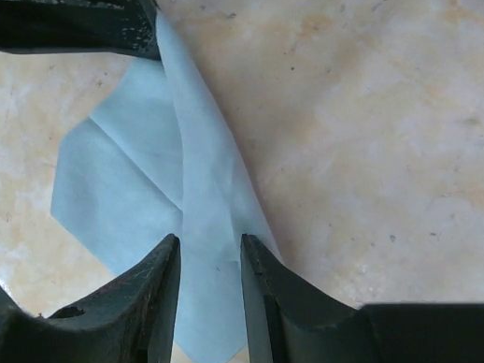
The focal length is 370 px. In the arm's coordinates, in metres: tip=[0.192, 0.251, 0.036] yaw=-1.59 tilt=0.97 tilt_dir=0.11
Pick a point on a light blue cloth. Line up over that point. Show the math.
Light blue cloth: pixel (151, 167)
Going straight down, the gripper lands at: (221, 239)
Error right in the picture ≈ -0.036 m
Error up in the picture ≈ 0.034 m
Picture right, in the arm's axes = (cos(yaw), sin(yaw)) = (cos(-1.59), sin(-1.59)) = (-0.019, -1.000)
Picture up, in the arm's axes = (-sin(yaw), cos(yaw)) = (1.000, -0.019)
Move = error right × picture right + error up × picture up = -0.036 × (-0.019, -1.000) + 0.034 × (1.000, -0.019) = (0.035, 0.035) m
New position = tip + move = (0.192, 0.251) + (0.035, 0.035) = (0.227, 0.286) m
Distance to move = √(0.035² + 0.035²) = 0.049 m
Lined up before the move (within 0.02 m)? 0.049 ≥ 0.02, so no
